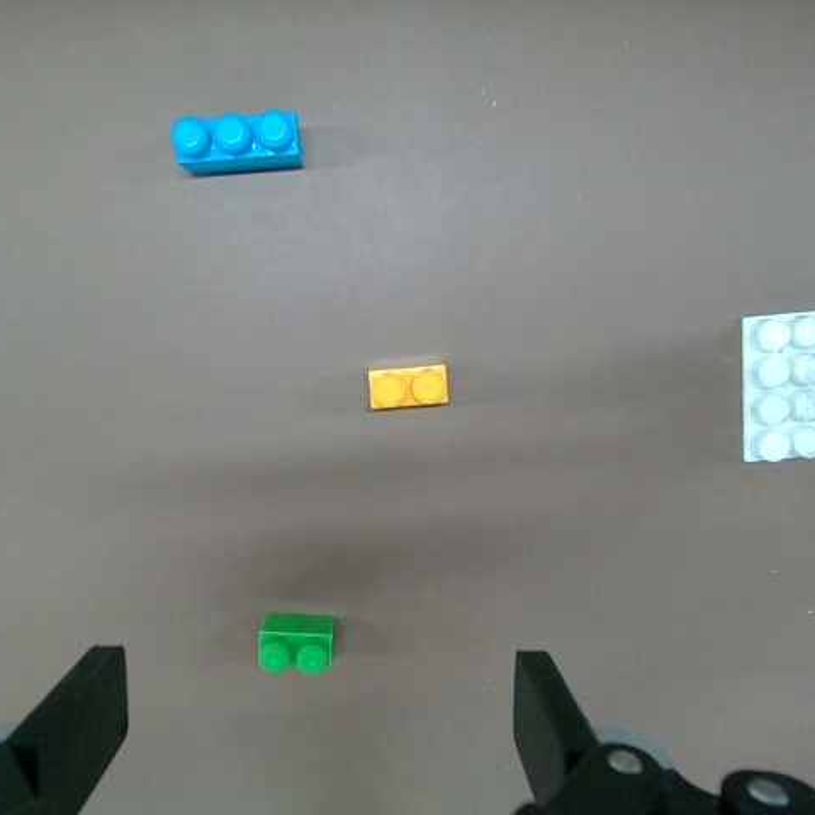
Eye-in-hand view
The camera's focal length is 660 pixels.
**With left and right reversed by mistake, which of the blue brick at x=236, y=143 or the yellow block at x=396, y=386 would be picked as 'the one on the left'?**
the yellow block

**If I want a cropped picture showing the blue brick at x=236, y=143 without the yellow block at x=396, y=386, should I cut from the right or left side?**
right

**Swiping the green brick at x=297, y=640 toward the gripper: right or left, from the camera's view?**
right

